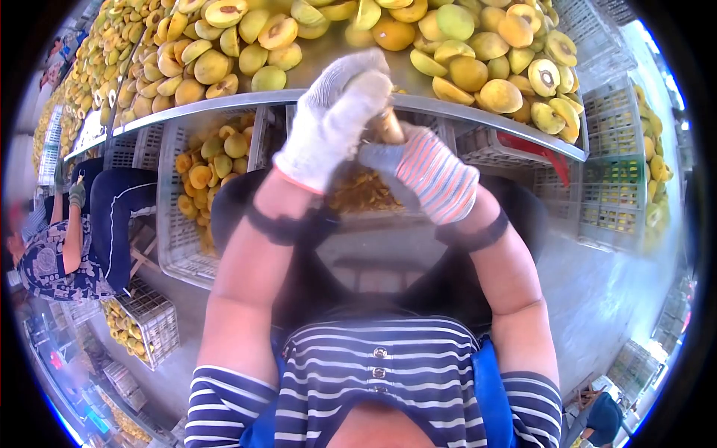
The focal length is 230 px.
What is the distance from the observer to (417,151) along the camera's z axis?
214 millimetres

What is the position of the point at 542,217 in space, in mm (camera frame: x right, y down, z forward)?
(618, -16, 553)

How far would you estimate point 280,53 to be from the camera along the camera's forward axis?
0.976 feet

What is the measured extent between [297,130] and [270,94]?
0.155 meters

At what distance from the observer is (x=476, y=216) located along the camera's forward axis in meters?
0.222

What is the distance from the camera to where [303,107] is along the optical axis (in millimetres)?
194

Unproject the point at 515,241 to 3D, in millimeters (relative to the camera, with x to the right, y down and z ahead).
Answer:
(196, 23, 223)

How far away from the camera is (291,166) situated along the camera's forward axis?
210 mm

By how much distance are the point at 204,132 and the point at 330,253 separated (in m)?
0.569

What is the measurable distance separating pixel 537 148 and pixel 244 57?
713mm

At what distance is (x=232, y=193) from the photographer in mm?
307

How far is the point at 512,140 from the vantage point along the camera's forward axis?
1.683 feet

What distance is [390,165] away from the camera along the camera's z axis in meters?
0.224

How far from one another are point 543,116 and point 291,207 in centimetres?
40.1

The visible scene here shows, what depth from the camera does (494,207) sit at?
0.219 meters

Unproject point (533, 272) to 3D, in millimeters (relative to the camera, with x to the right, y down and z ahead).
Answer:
(238, 66, 225)
